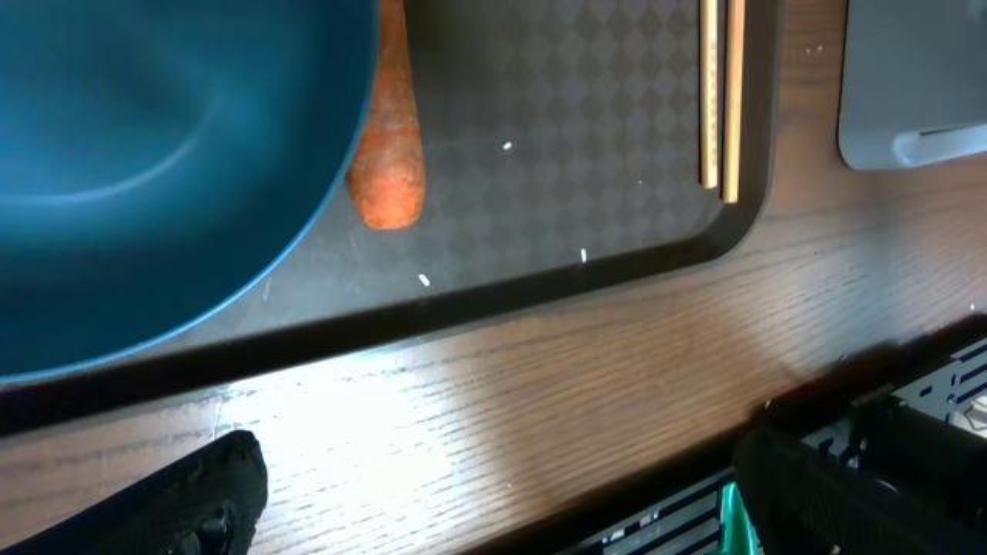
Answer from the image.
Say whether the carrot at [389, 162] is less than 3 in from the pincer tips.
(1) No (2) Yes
(1)
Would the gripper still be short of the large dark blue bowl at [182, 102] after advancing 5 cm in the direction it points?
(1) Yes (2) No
(1)
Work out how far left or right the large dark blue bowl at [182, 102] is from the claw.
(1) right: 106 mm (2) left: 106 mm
(2)
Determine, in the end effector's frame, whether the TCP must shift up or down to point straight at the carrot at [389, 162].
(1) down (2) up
(2)
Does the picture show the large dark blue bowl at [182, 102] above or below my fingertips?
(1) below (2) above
(2)
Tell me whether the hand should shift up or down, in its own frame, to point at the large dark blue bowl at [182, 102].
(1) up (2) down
(1)
